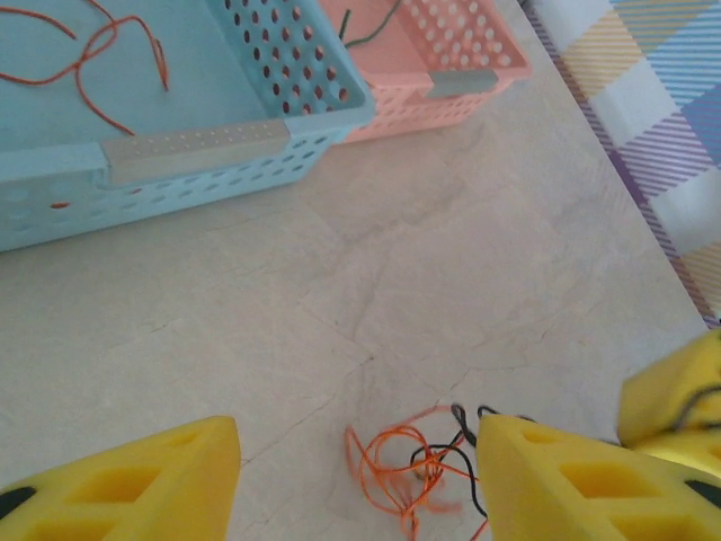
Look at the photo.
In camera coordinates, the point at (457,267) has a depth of 0.35 m.
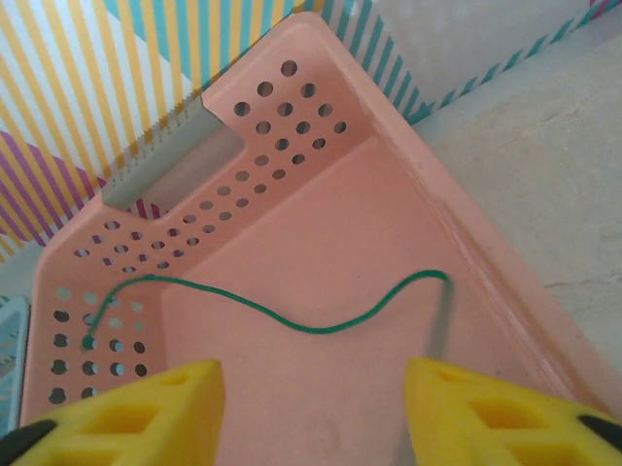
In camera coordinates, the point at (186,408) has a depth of 0.07 m.
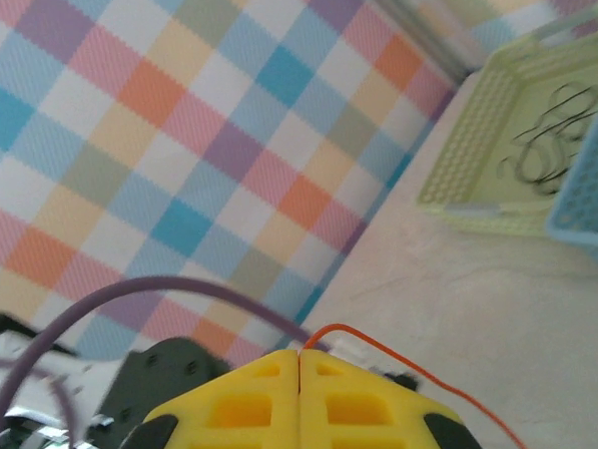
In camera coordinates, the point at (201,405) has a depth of 0.07 m.
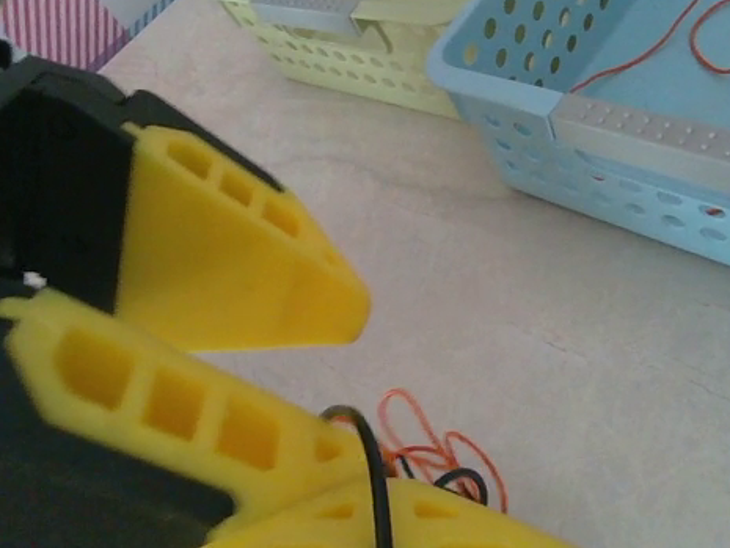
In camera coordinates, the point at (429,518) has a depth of 0.08 m.
